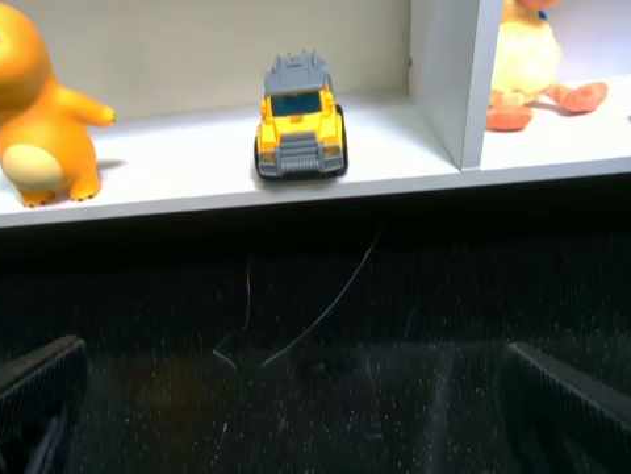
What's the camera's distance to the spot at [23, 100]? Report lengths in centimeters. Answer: That's 26.2 cm.
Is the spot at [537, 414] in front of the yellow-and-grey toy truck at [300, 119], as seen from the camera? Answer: Yes.
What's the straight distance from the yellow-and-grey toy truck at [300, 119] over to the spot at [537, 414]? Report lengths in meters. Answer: Around 0.220 m, point to point.
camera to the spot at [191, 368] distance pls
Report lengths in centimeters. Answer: I'd say 28.9 cm.
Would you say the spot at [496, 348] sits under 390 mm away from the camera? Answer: Yes.
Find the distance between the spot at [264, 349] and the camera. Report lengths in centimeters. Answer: It's roughly 30.0 cm from the lens.
